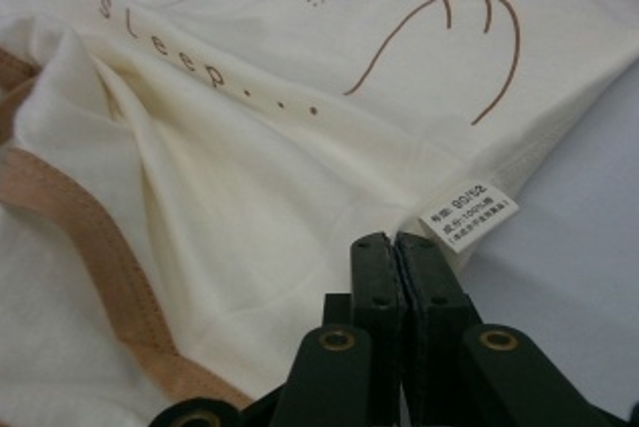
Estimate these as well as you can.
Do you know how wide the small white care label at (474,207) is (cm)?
Around 1.2cm.
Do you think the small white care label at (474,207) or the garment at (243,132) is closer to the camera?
The small white care label.
